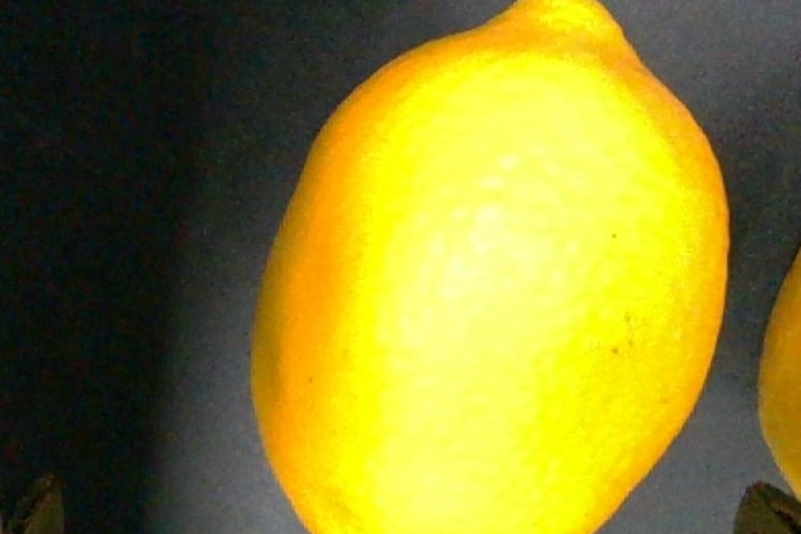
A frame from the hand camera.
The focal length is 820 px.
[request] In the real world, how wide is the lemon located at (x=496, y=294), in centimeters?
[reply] ~7.2 cm
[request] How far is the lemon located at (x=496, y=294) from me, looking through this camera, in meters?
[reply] ~0.092 m
